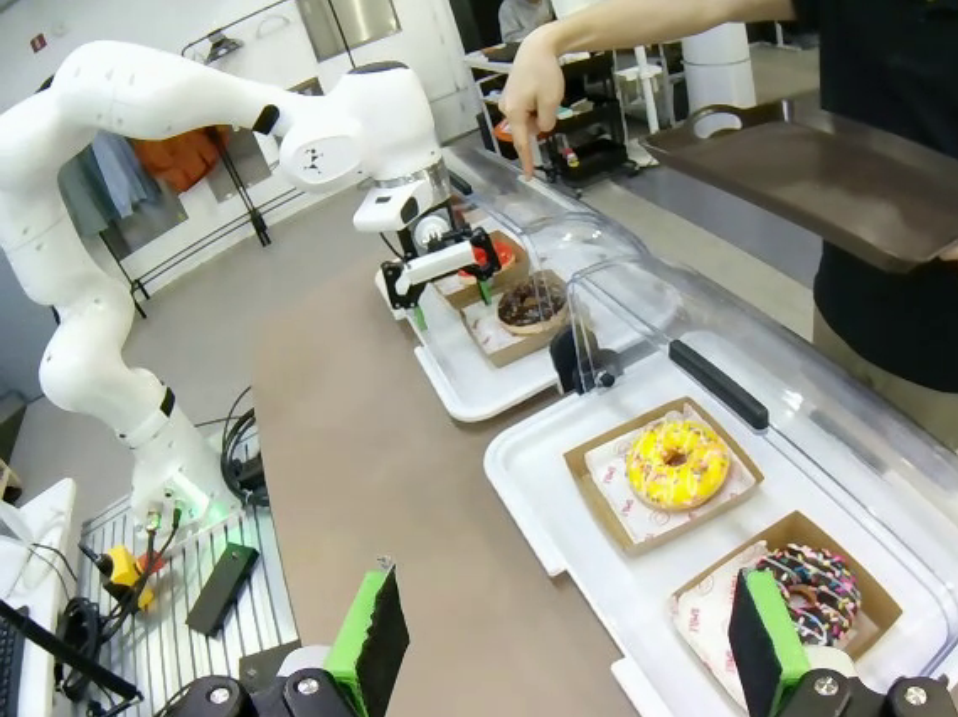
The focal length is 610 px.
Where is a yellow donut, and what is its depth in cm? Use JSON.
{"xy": [679, 460], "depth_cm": 55.4}
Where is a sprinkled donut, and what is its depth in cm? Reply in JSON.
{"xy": [820, 593], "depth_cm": 41.5}
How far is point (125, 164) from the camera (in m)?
2.827
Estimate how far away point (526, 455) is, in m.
0.625
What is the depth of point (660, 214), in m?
2.700
